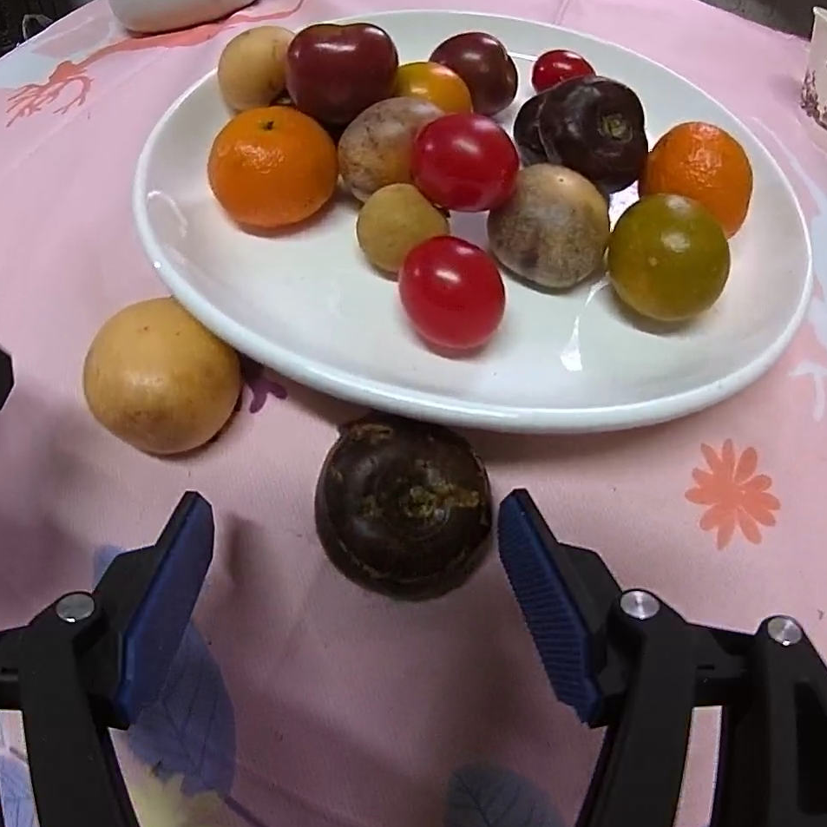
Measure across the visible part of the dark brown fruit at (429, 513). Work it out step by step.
True size ≈ 4.1 cm
Endpoints: (316, 489), (490, 527)
Size in pixels = √((490 - 316)² + (527 - 489)²) = 178 px
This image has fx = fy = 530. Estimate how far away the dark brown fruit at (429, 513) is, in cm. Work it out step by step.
Distance = focal length · true size / size in pixels = 530 · 4.1 / 178 = 12.2 cm
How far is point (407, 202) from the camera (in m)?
0.15
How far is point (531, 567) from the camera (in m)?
0.09
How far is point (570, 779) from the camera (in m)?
0.09
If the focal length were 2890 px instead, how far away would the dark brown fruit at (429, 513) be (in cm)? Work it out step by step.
Distance = focal length · true size / size in pixels = 2890 · 4.1 / 178 = 66.6 cm
